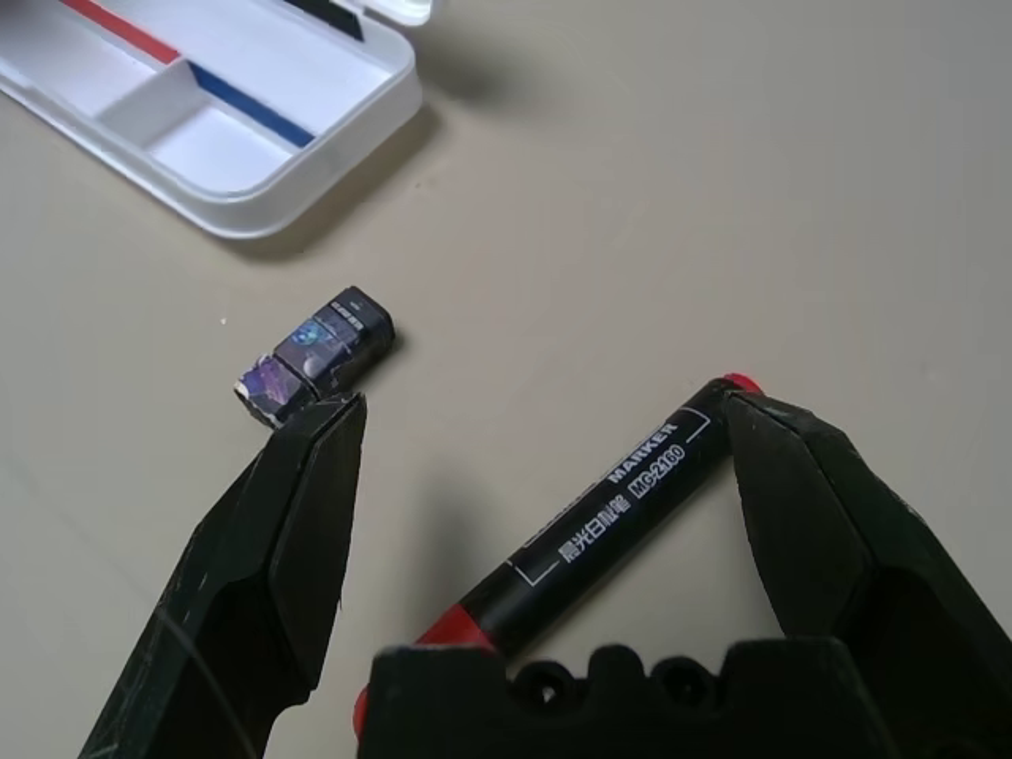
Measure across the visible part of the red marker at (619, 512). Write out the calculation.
Real span ≈ 1.7 cm
Edge pixels: (595, 484), (642, 538)
Span in pixels = √((642 − 595)² + (538 − 484)²) = 72 px
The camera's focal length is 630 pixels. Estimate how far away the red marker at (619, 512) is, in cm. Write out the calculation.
Depth = focal length × real span / span in pixels = 630 × 1.7 / 72 = 14.9 cm
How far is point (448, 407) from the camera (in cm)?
17.2
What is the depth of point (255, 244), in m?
0.19
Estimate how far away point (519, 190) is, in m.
0.21
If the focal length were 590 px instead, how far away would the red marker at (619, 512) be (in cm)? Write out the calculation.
Depth = focal length × real span / span in pixels = 590 × 1.7 / 72 = 13.9 cm
